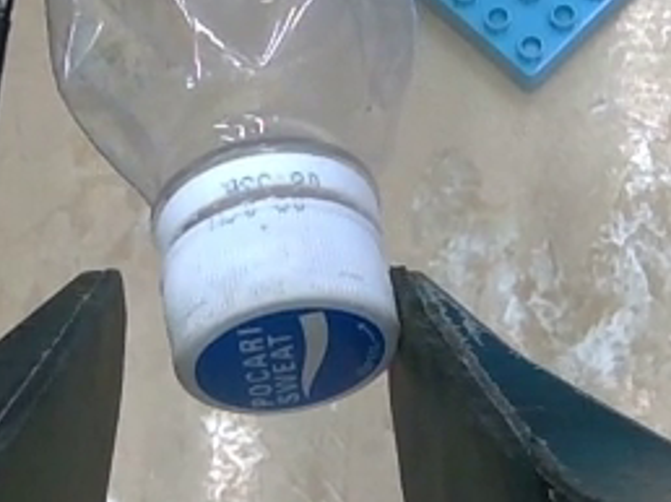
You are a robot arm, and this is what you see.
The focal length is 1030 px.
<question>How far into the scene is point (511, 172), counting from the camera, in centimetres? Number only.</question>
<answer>37.2</answer>
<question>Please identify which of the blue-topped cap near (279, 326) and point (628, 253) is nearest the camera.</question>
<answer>blue-topped cap near (279, 326)</answer>
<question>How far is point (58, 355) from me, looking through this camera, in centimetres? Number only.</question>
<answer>10.8</answer>
